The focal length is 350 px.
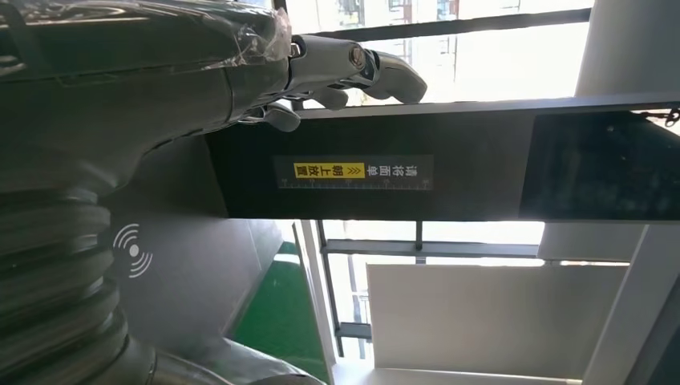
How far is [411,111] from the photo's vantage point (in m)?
0.372
